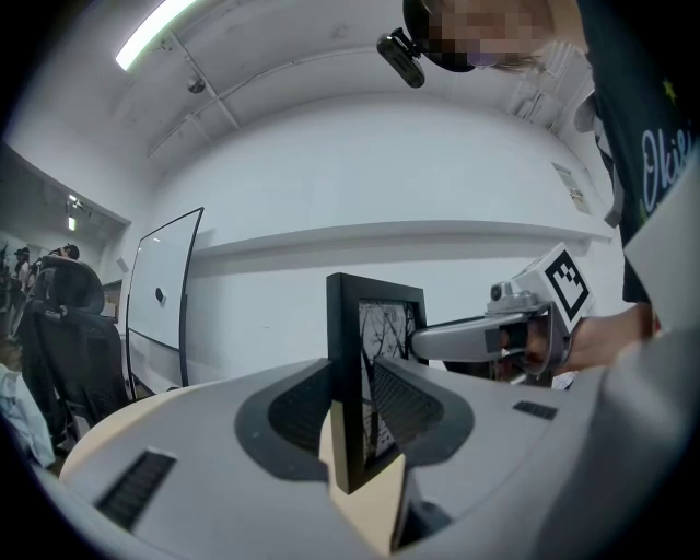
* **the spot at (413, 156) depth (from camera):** 29.7in
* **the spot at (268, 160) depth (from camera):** 35.6in
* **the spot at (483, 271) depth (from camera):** 28.0in
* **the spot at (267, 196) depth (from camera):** 32.9in
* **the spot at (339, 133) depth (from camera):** 34.1in
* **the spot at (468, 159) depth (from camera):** 28.1in
